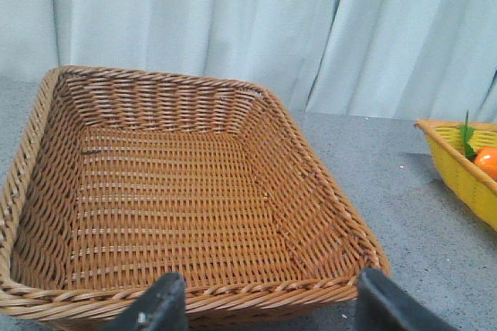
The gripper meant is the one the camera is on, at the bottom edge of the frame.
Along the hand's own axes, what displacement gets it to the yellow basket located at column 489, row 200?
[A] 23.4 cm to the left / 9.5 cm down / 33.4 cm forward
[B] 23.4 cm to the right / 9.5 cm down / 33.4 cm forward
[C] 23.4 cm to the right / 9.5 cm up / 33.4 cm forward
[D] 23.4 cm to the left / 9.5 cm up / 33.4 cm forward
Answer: B
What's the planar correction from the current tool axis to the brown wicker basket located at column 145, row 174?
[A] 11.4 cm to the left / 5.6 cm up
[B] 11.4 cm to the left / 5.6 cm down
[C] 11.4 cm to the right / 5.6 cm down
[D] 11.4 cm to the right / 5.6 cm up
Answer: B
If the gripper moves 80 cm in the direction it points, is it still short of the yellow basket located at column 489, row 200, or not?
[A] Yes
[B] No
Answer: B
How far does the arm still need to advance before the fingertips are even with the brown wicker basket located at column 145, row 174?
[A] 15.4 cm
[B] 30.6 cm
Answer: B
